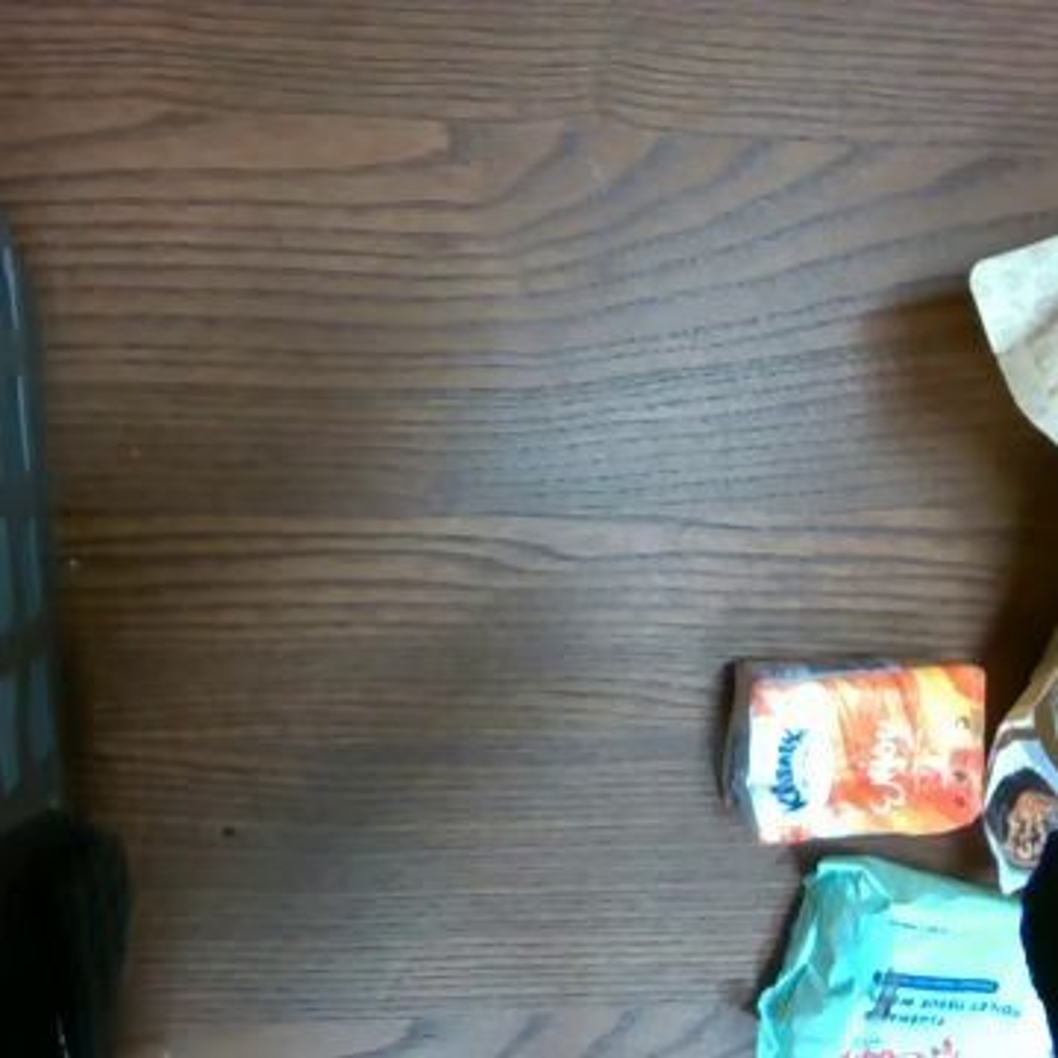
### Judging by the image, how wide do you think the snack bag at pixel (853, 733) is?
Approximately 5.2 centimetres

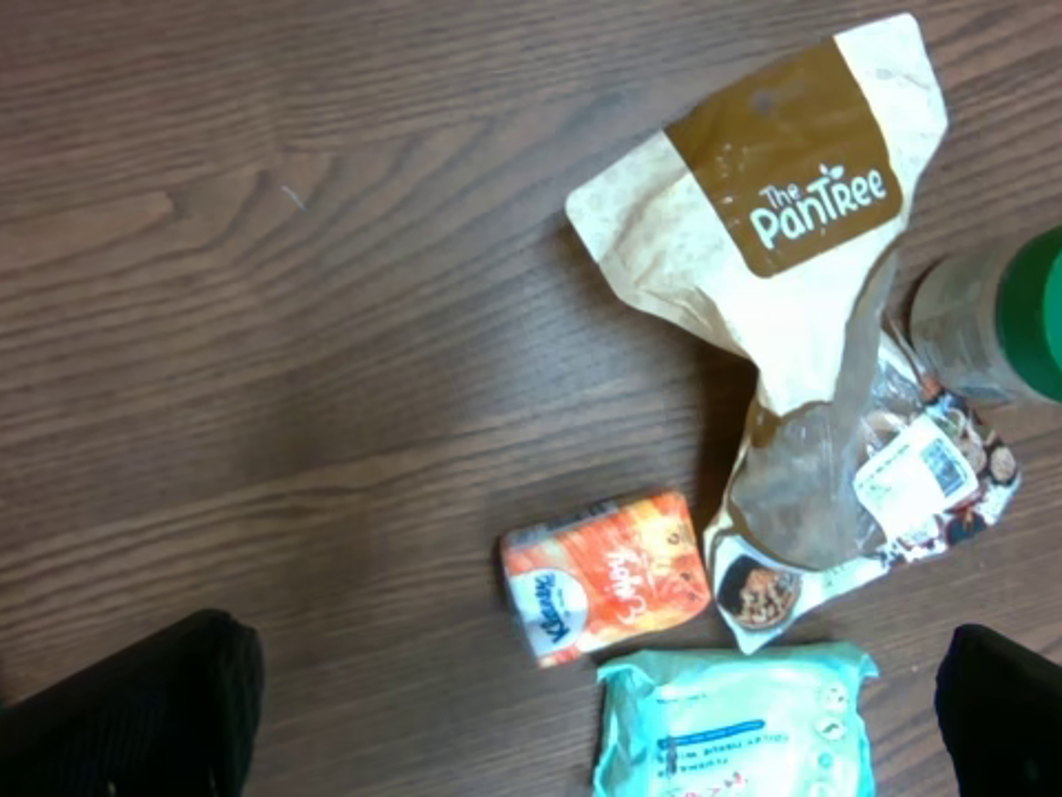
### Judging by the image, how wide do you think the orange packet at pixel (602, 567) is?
Approximately 5.1 centimetres

